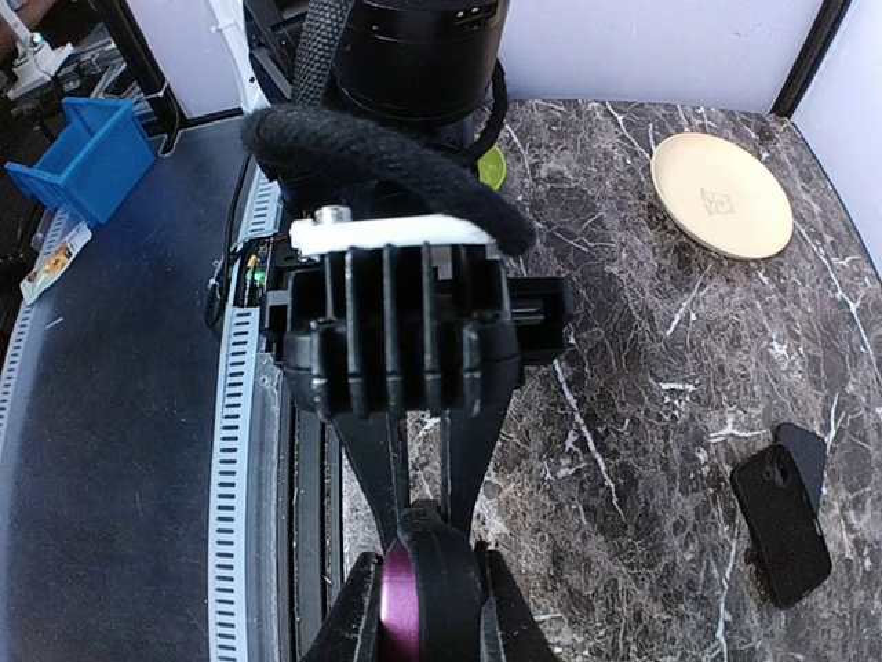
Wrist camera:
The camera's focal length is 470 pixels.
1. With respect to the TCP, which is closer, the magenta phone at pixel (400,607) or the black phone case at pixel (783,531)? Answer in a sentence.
Checking the magenta phone at pixel (400,607) against the black phone case at pixel (783,531), the one nearer my gripper is the magenta phone.
